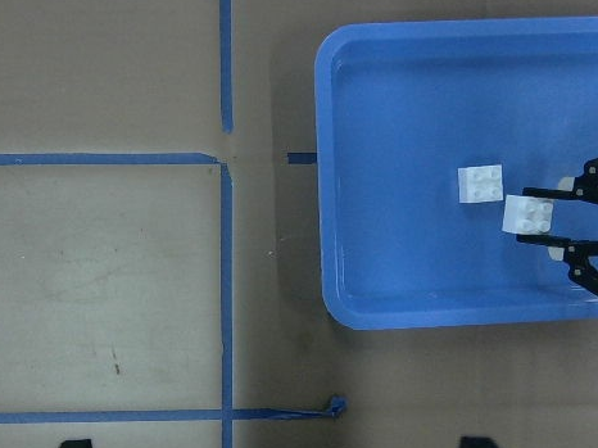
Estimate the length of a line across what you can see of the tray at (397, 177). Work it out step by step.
Physical span: about 26.2 cm
Opposite edges: (476, 21), (486, 323)
Span in the image = sqrt((486 - 476)^2 + (323 - 21)^2) = 302 px
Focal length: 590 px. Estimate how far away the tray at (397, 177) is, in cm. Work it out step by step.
Distance = focal length * physical span / span in the image = 590 * 26.2 / 302 = 51.2 cm
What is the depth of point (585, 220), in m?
0.55
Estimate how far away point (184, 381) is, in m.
0.56
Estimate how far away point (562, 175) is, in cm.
55.1
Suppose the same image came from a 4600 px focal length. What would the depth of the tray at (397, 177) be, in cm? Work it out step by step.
Distance = focal length * physical span / span in the image = 4600 * 26.2 / 302 = 399.1 cm
